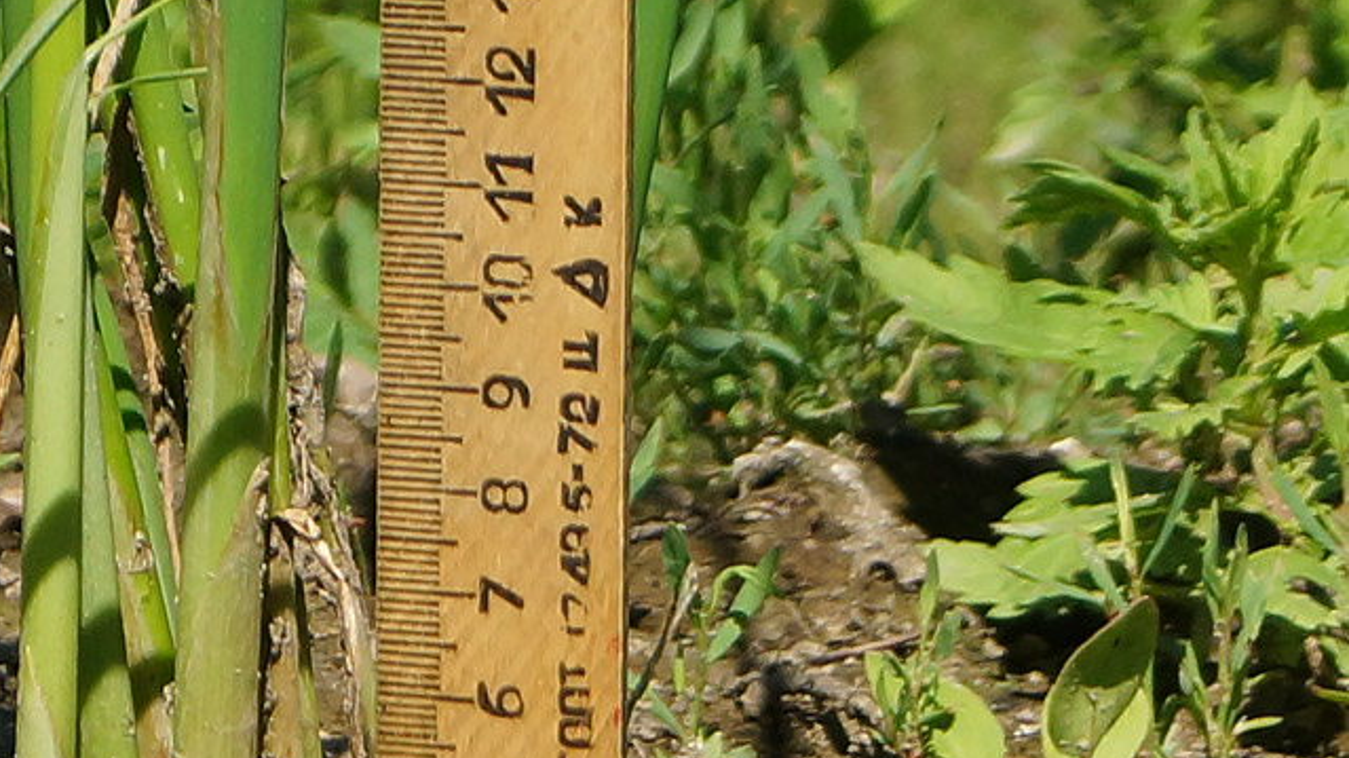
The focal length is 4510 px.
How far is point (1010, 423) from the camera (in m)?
0.619
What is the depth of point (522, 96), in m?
0.431
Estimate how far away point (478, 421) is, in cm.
43.1
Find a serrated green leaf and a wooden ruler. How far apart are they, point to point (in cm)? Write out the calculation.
Serrated green leaf: at (1033, 315), depth ≈ 55.7 cm
Wooden ruler: at (505, 252), depth ≈ 43.2 cm
Difference across the image ≈ 7.2 cm
Depth difference = 55.7 - 43.2 = 12.5 cm
Straight-line distance = sqrt(difference across the image^2 + depth difference^2) = sqrt(7.2^2 + 12.5^2) = 14.4 cm
